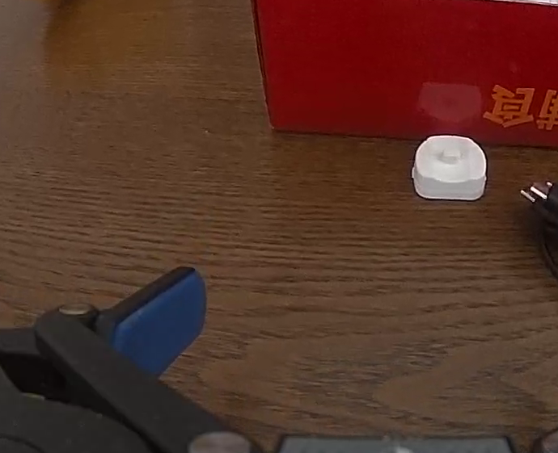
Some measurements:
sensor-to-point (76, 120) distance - 27.0 centimeters
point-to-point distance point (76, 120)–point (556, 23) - 21.0 centimeters
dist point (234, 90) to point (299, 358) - 13.7 centimeters
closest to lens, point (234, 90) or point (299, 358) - Point (299, 358)
